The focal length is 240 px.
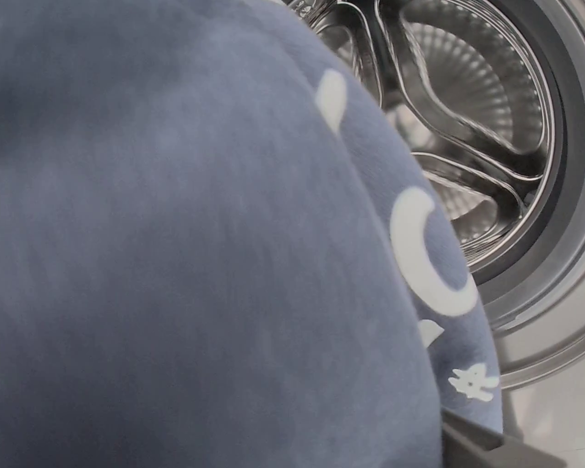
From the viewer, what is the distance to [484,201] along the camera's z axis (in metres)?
0.347

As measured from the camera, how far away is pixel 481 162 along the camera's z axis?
32.3 centimetres

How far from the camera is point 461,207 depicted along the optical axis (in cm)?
36.9

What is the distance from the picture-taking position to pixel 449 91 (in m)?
0.302

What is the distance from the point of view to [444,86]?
30.2cm

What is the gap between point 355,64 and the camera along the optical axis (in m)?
0.362

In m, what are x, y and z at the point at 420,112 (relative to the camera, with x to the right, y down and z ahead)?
(0.199, -0.193, 0.333)

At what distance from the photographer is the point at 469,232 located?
14.53 inches

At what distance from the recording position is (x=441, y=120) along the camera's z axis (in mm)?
324

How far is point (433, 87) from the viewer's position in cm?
31.0
